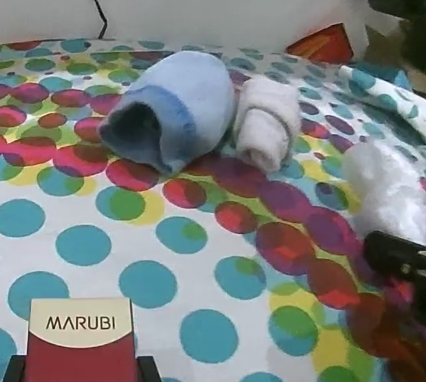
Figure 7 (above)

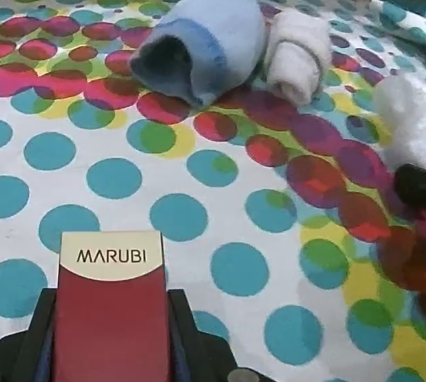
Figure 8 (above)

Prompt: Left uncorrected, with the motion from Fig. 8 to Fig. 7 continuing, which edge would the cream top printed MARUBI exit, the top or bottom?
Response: bottom

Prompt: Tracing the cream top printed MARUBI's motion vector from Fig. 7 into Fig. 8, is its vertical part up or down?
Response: up

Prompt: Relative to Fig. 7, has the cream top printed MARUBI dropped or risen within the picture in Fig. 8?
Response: risen

